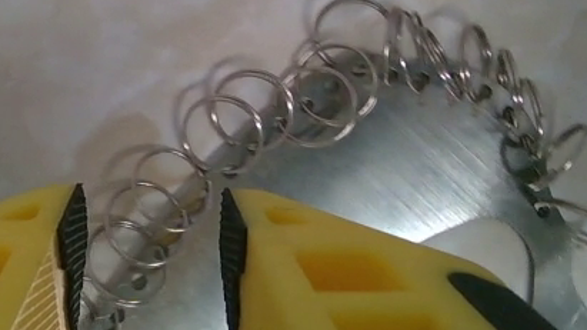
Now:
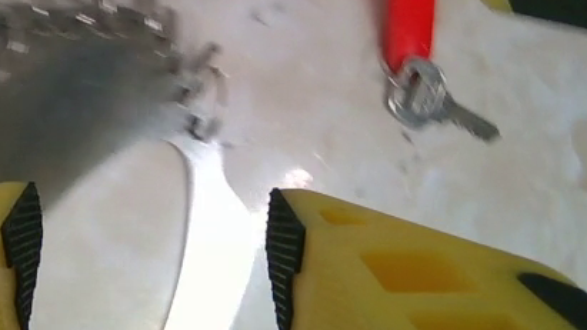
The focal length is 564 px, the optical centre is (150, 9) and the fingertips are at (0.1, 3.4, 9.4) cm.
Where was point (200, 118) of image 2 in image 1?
[548, 205]
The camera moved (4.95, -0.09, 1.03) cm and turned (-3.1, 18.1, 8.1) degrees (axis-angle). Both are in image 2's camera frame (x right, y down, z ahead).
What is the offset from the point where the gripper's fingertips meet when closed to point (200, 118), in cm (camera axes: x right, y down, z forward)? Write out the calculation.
Match in image 1: (548, 205)
Lens distortion: small
Corrected for the turn = (548, 205) rotated by (3.1, -18.1, -8.1) degrees = (337, 108)
Disparity in x = 337 - 200 = 137 px
Pixels from centre = 337 - 150 = 187 px
Depth = (focal length · move right - pixels from centre · move ahead) / disparity = (564 · 4.95 - 187 · 1.03) / 137 = (2791.8 - 192.61) / 137 = 2599.19 / 137 = 19.0 cm
Right of the camera = (x - centre x) · depth / focal length = (200 - 150) · 19.0 / 564 = 1.7 cm
Down from the camera = (y - centre y) · depth / focal length = (118 - 9) · 19.0 / 564 = 3.7 cm
Offset = (right, down, depth) - fingertips = (1.7, 3.7, 19.0) - (0.1, 3.4, 9.4) = (1.6, 0.3, 9.6) cm
Between the fingers? no
